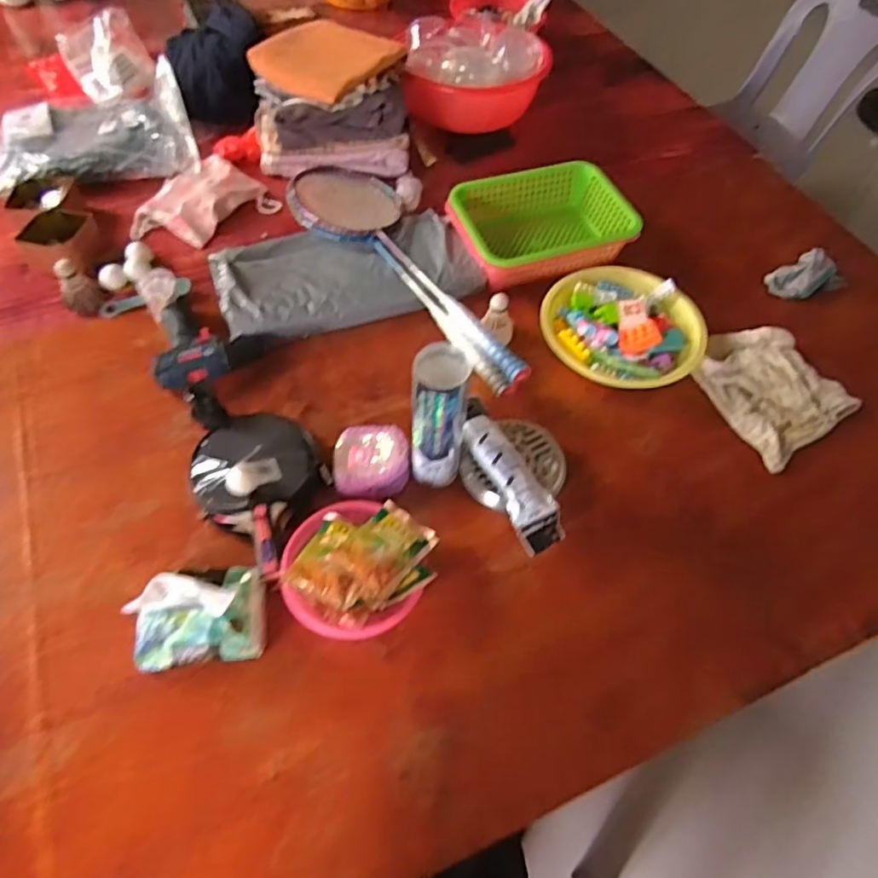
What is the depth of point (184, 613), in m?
0.627
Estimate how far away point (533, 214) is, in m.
1.037
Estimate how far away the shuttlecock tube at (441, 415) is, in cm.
75.8
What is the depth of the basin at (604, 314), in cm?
96.3
